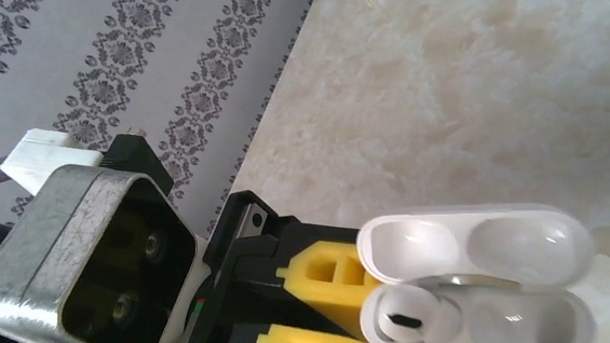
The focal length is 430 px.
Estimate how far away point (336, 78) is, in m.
0.602
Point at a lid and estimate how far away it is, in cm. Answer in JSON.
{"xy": [526, 244], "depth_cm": 10.5}
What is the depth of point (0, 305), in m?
0.087
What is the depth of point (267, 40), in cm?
73.9
